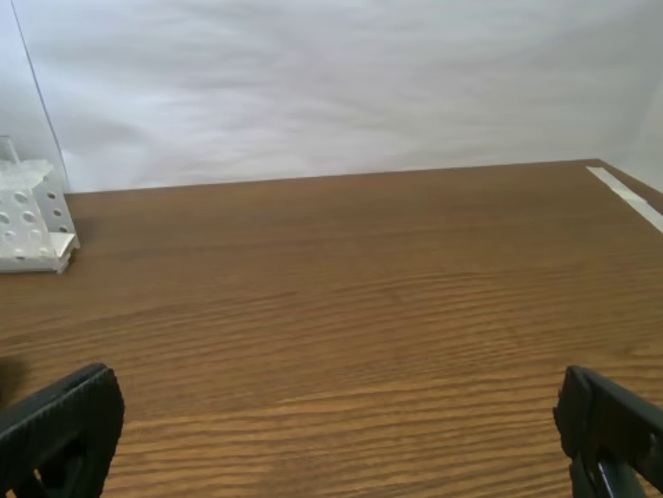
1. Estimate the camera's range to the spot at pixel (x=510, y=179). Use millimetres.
643 mm
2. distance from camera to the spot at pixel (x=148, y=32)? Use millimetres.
509 mm
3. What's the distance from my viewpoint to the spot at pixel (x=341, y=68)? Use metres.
0.566 m
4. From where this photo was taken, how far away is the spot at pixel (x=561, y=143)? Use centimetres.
68.6 cm
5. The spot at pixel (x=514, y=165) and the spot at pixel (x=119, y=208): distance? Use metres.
0.559 m
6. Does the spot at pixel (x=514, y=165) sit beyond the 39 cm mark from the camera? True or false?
true
